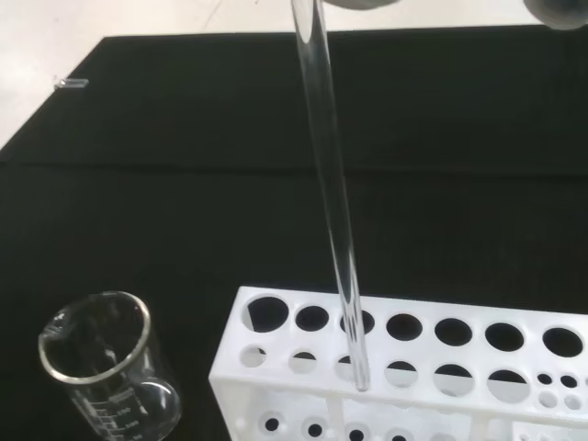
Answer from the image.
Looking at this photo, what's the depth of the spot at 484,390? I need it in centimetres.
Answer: Roughly 30.4 centimetres.
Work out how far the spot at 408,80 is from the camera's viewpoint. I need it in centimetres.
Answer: 71.9 centimetres from the camera.
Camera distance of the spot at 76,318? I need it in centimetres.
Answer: It's 37.7 centimetres away.
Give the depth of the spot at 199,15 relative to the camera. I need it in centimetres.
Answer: 271.1 centimetres, roughly.
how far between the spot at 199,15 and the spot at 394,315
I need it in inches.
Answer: It's about 103.8 inches.
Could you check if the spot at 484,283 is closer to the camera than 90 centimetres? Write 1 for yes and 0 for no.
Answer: 1
